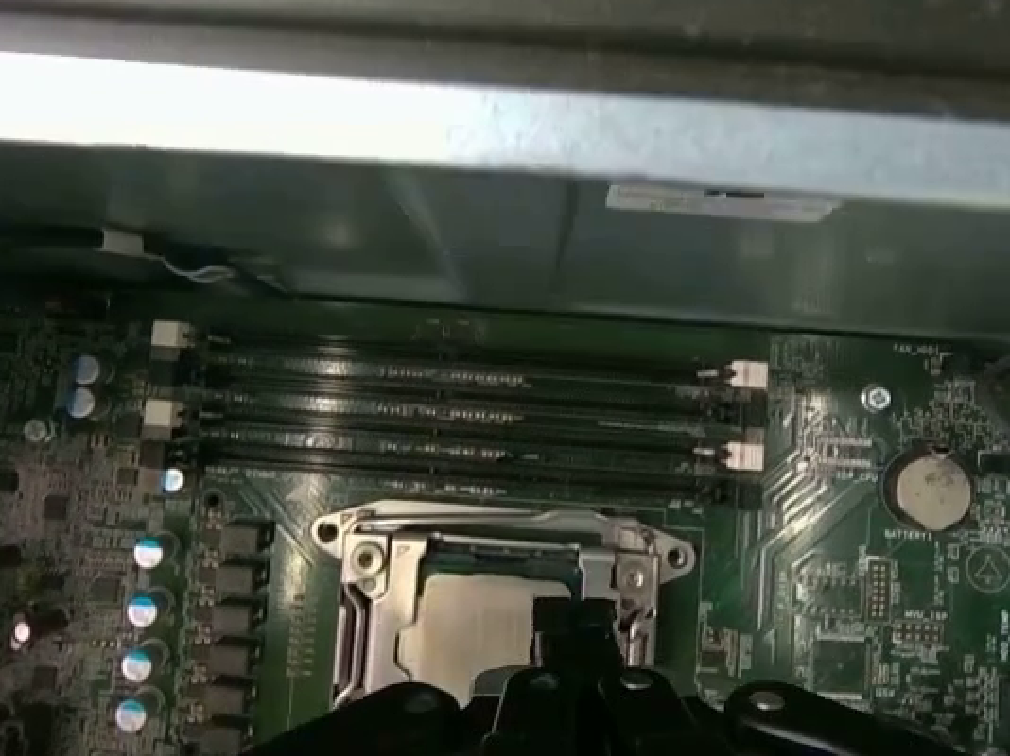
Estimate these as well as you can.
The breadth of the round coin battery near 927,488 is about 2.3 centimeters.
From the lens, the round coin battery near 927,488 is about 19.7 centimeters away.
